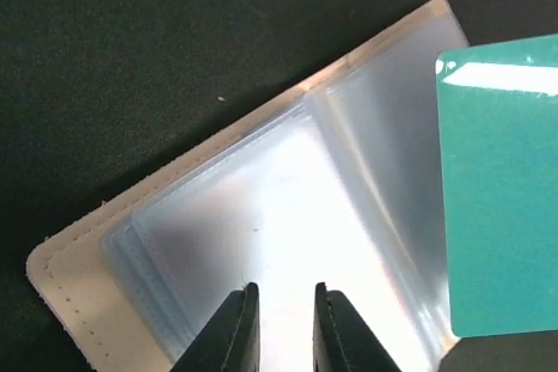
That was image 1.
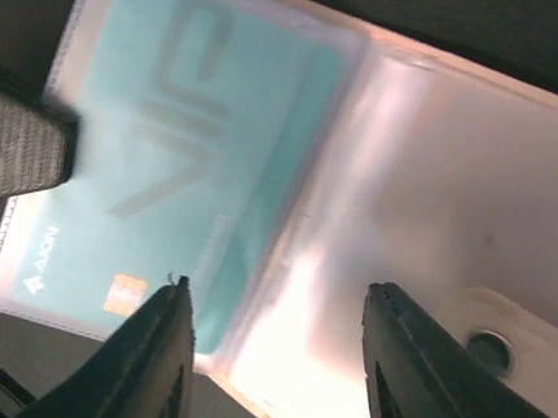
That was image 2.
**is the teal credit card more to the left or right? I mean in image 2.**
left

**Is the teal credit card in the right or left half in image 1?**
right

